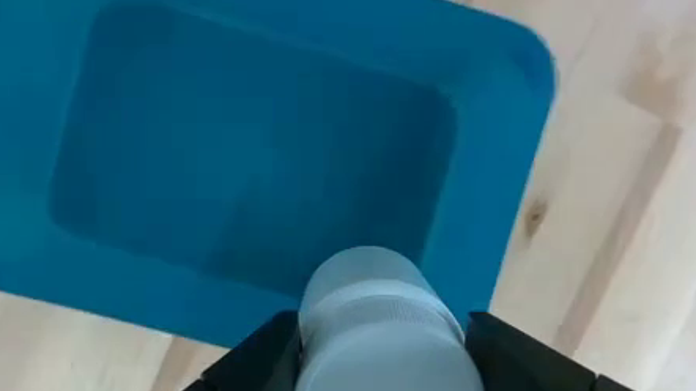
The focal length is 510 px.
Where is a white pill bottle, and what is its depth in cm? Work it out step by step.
Position in the image: (385, 364)
Opposite edges: (299, 373), (477, 373)
Span in pixels = 477 − 299 = 178 px
Real span ≈ 3.2 cm
Depth = focal length × real span ÷ span in pixels = 510 × 3.2 ÷ 178 = 9.2 cm
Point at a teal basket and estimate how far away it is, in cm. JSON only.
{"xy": [222, 160], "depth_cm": 22.1}
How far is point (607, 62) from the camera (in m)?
0.232
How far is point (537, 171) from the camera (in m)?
0.235
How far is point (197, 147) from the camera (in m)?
0.220
